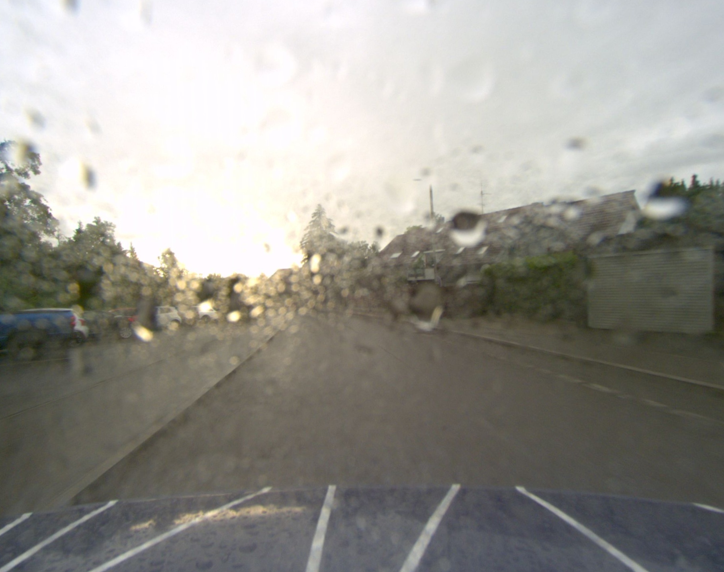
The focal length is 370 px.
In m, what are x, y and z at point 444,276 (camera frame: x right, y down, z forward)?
(6.94, -0.73, 32.16)

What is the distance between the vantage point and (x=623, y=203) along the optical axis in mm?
25411

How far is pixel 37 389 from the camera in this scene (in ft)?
22.6

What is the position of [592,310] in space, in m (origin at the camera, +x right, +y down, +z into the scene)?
(6.98, 0.79, 11.79)

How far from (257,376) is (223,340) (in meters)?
8.06

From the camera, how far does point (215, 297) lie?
1303 inches

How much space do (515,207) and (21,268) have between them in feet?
128

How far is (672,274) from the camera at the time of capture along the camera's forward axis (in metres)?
10.4

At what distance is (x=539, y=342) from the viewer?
11343mm

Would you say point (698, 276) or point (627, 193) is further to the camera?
point (627, 193)

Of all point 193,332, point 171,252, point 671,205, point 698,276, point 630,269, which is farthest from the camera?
point 171,252

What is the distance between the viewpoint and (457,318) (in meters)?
21.4

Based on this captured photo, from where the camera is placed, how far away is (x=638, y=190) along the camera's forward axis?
85.4 ft

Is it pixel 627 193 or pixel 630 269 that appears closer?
pixel 630 269

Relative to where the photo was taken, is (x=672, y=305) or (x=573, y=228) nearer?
(x=672, y=305)

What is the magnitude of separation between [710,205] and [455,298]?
36.4ft

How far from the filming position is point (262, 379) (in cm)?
770

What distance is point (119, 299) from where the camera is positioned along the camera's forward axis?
102ft

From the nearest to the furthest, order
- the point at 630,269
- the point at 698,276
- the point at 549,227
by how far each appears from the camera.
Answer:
the point at 698,276
the point at 630,269
the point at 549,227

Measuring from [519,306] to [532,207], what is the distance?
16.0m

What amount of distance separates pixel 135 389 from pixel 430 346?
8329 mm

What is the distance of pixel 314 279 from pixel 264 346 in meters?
66.9

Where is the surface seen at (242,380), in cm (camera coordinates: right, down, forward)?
(-262, 205, 763)
